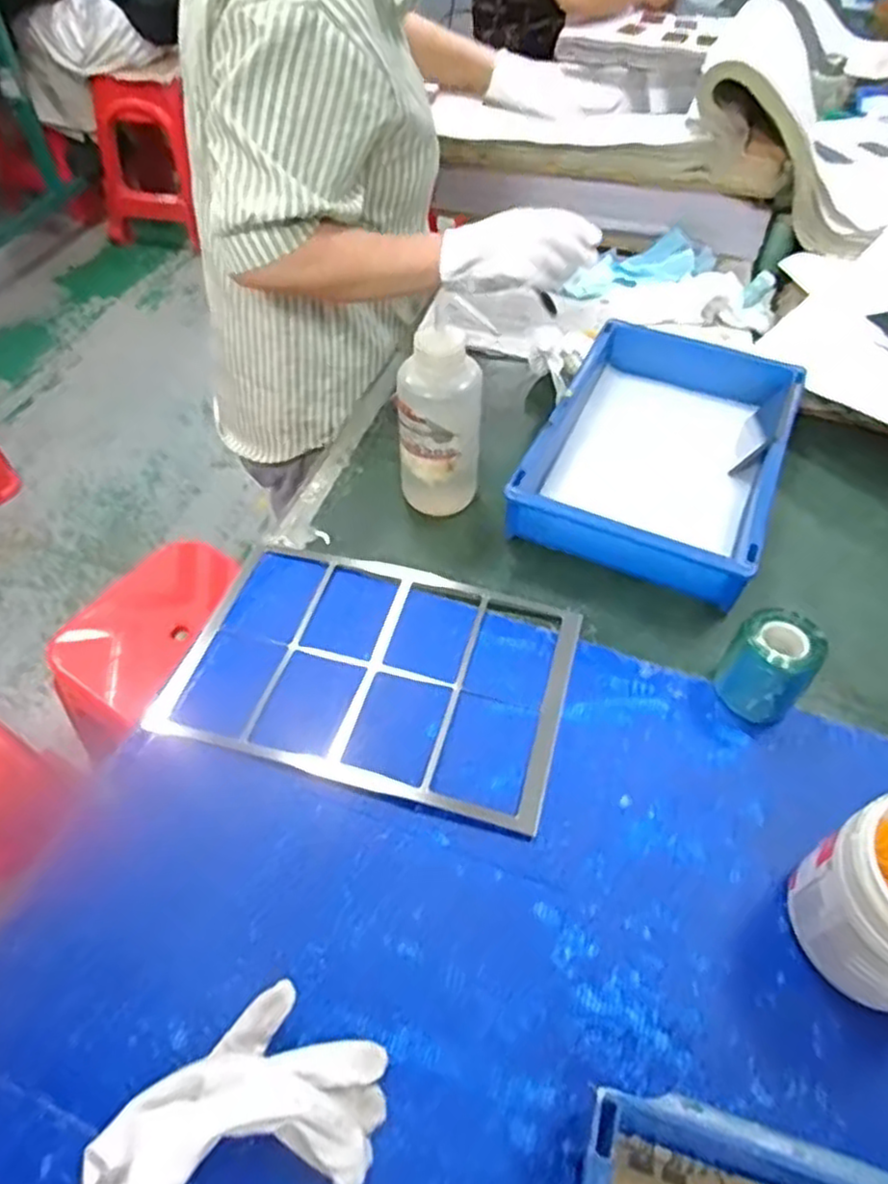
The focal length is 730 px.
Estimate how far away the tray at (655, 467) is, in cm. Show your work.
Edges: (507, 483), (758, 570)
True span ≈ 25.1 cm
Span in the image = sqrt((758 - 507)^2 + (570 - 483)^2) = 266 px
Distance = focal length * true span / span in the image = 730 * 25.1 / 266 = 68.9 cm
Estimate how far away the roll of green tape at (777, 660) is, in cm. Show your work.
Edges: (800, 616), (736, 717)
True span ≈ 8.8 cm
Span in the image = sqrt((800 - 736)^2 + (717 - 616)^2) = 120 px
Distance = focal length * true span / span in the image = 730 * 8.8 / 120 = 53.5 cm
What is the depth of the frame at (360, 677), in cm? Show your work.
Edges: (201, 630), (559, 731)
True span ≈ 29.2 cm
Span in the image = sqrt((559 - 201)^2 + (731 - 630)^2) = 372 px
Distance = focal length * true span / span in the image = 730 * 29.2 / 372 = 57.3 cm
